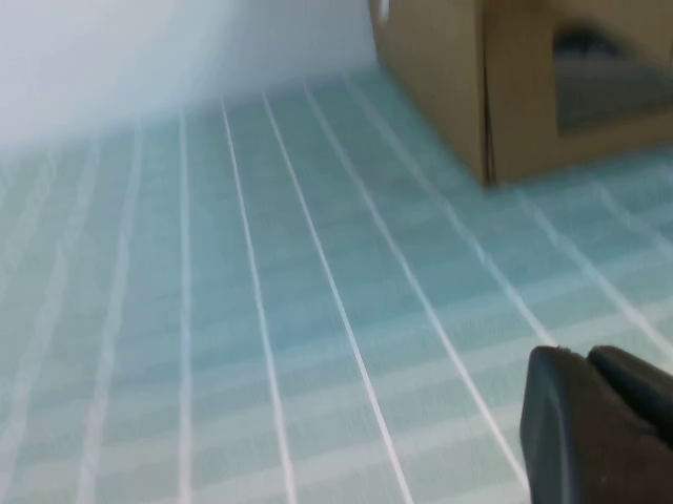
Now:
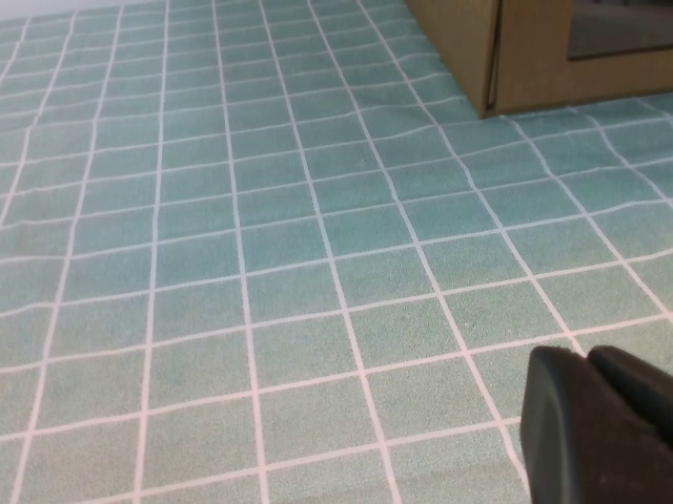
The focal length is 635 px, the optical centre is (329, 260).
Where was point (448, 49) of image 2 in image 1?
[445, 128]
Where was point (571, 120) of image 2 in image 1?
[570, 182]
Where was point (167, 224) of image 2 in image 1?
[194, 317]
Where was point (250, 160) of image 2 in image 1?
[268, 248]
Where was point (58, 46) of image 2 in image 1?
[82, 163]
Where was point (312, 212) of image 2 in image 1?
[330, 293]
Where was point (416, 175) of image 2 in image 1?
[427, 248]
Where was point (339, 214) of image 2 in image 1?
[356, 293]
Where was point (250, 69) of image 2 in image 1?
[262, 164]
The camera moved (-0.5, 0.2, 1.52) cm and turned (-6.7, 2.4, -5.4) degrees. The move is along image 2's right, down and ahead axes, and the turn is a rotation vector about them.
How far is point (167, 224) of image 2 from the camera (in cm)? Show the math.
Match in image 1: (194, 317)
Lens distortion: small
Corrected for the turn = (194, 317) rotated by (6.7, -2.4, 5.4) degrees = (165, 229)
Shift in y = 229 - 224 = 5 px, too small to triangulate
Depth ~ 36.4 cm
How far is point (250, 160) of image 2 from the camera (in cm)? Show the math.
Match in image 1: (268, 248)
Lens distortion: small
Corrected for the turn = (268, 248) rotated by (6.7, -2.4, 5.4) degrees = (245, 166)
Shift in y = 166 - 160 = 6 px, too small to triangulate
Depth ~ 41.0 cm
